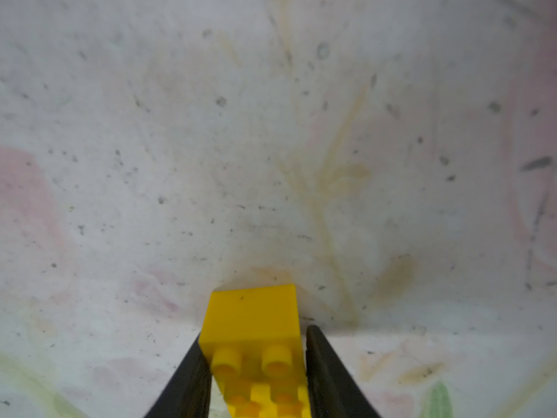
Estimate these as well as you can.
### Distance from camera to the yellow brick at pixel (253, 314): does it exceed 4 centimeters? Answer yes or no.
yes

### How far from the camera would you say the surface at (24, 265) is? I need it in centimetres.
8.3

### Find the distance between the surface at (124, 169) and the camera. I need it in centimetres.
6.7

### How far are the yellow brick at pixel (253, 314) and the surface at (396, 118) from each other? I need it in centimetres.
6.9

